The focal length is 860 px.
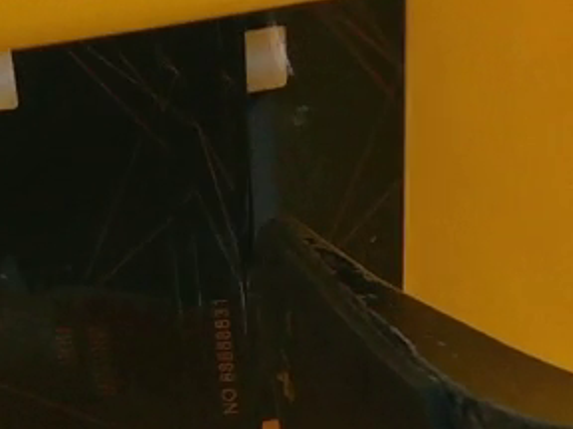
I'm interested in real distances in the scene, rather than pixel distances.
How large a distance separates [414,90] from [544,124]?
35 mm

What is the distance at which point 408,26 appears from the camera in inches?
6.30

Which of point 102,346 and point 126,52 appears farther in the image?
point 102,346

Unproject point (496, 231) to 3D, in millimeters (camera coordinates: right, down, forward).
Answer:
(32, 2, 149)

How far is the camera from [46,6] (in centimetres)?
6.8

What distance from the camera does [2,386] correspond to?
153 mm

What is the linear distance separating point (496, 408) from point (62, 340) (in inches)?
3.83

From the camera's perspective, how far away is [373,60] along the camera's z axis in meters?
0.161

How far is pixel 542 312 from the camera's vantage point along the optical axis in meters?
0.143

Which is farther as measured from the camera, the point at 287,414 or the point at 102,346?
the point at 102,346

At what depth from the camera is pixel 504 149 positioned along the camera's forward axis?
0.142 m

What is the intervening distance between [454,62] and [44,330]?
8.4 centimetres

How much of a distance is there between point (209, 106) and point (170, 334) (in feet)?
0.141

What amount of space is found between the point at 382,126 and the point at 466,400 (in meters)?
0.097

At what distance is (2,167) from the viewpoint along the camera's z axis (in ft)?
0.447

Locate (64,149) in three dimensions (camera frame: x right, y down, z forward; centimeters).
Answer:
(-3.6, -1.0, 13.8)

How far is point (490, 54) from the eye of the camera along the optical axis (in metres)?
0.139

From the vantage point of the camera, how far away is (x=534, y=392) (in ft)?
0.265

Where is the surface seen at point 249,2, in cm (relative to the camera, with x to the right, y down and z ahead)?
(-0.3, -1.9, 7.6)

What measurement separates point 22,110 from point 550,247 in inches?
3.23
